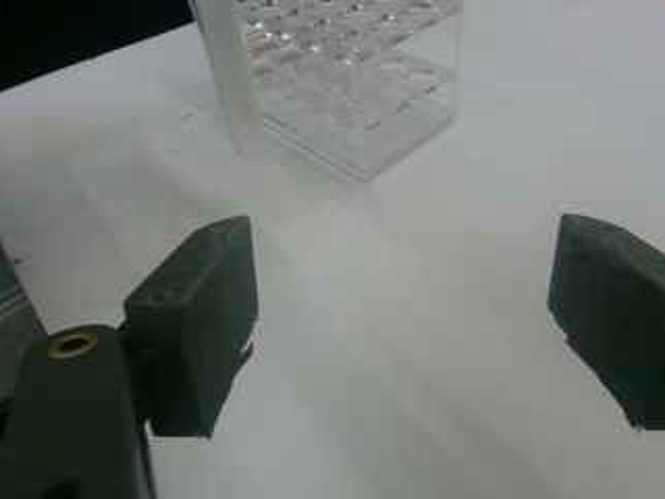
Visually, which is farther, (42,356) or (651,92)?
(651,92)

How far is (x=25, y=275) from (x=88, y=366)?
0.21m

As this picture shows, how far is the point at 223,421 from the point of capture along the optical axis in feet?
0.57

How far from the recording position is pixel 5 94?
0.38 meters

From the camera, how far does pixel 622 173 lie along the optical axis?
230 mm

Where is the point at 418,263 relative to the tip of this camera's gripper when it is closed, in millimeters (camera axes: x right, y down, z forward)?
(22, 0, 98)

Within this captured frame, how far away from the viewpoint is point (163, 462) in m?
0.17

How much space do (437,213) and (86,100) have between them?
0.949ft

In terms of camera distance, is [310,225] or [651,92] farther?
[651,92]

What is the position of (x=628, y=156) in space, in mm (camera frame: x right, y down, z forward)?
(166, -52, 238)

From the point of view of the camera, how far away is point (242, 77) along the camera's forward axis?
29.0cm

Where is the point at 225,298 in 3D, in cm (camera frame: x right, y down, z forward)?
(-2.0, 0.9, 8.8)

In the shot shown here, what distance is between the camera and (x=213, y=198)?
0.860ft

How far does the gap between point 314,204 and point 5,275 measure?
1269mm

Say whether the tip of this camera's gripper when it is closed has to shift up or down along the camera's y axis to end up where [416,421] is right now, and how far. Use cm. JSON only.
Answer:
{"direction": "down", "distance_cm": 5.6}

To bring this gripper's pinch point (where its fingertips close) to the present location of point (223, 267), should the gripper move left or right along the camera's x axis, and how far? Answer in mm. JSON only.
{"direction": "left", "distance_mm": 39}

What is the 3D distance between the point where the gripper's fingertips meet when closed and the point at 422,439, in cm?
7.7

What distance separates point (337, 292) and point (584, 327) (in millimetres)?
132

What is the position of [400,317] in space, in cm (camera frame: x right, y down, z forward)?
(2.9, 2.9, 19.1)

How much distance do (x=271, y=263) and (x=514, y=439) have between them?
13.1 cm

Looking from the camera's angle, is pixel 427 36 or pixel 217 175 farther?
pixel 427 36

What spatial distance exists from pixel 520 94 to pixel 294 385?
24.1 centimetres

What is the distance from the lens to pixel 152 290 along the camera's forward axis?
7.6 centimetres

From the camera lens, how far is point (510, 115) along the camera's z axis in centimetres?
27.8

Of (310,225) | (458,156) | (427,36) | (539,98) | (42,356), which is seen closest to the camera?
(42,356)

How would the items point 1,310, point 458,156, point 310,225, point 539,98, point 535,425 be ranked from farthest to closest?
point 1,310 → point 539,98 → point 458,156 → point 310,225 → point 535,425

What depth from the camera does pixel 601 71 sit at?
300mm
